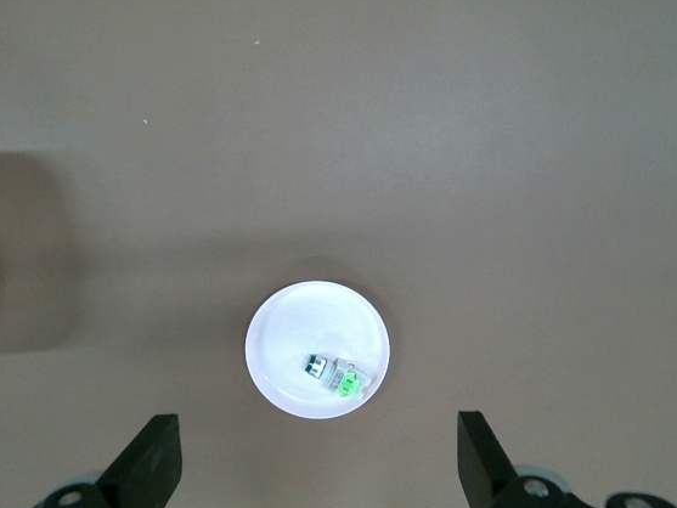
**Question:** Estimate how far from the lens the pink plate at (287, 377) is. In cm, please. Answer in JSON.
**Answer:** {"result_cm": 62}

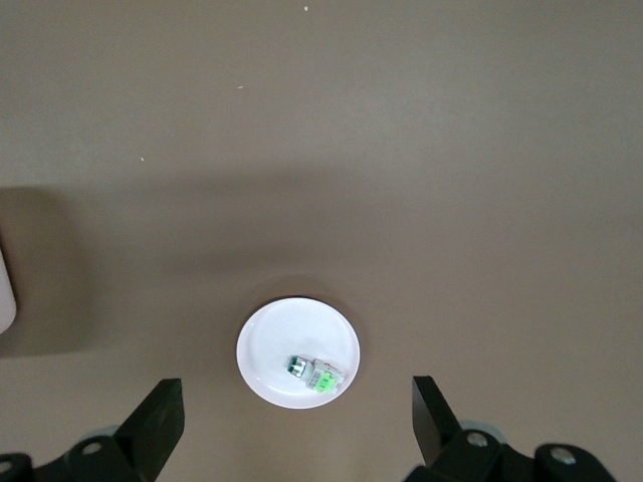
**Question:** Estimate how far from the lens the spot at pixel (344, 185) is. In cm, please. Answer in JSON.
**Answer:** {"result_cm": 54}

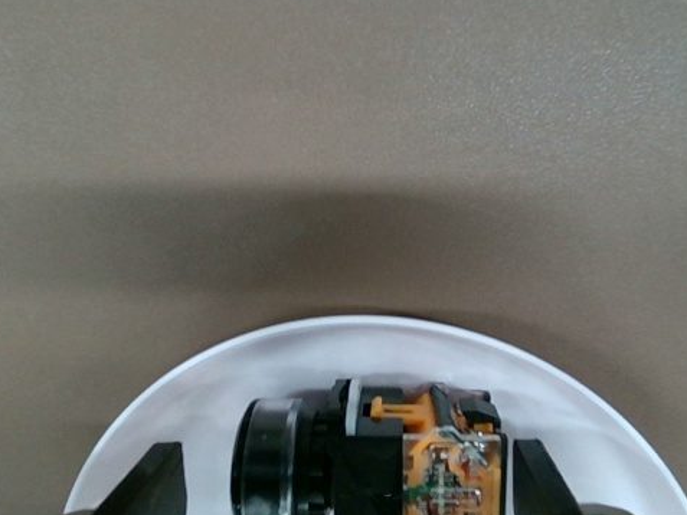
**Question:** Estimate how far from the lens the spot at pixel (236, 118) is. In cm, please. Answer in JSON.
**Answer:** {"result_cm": 16}

